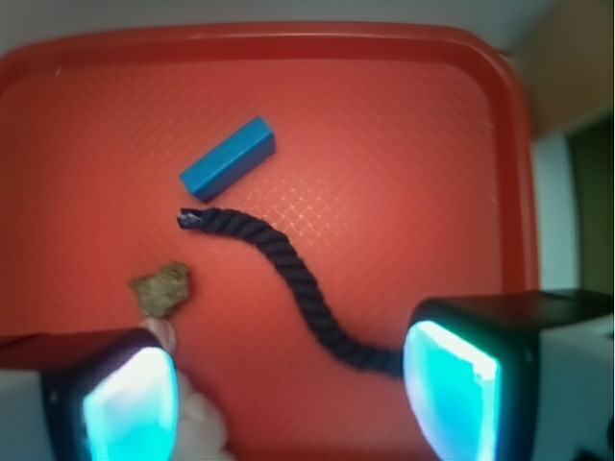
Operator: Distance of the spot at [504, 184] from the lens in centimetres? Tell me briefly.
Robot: Relative to the camera, the spot at [504, 184] sits at a depth of 20.9 centimeters.
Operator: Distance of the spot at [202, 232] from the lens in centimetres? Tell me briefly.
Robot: Relative to the camera, the spot at [202, 232] sits at a depth of 21.1 centimeters.
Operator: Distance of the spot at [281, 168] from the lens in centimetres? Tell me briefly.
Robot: Relative to the camera, the spot at [281, 168] sits at a depth of 21.4 centimeters.
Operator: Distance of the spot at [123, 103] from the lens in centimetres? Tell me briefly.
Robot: Relative to the camera, the spot at [123, 103] sits at a depth of 21.8 centimeters.
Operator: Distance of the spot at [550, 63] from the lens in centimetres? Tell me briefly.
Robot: Relative to the camera, the spot at [550, 63] sits at a depth of 18.7 centimeters.
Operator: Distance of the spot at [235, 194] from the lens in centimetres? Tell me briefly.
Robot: Relative to the camera, the spot at [235, 194] sits at a depth of 21.2 centimeters.
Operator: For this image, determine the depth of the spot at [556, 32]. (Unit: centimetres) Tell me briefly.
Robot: From the viewpoint of this photo, the spot at [556, 32] is 17.7 centimeters away.
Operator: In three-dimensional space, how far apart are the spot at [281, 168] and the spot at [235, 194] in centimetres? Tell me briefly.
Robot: The estimated distance from the spot at [235, 194] to the spot at [281, 168] is 3.5 centimeters.
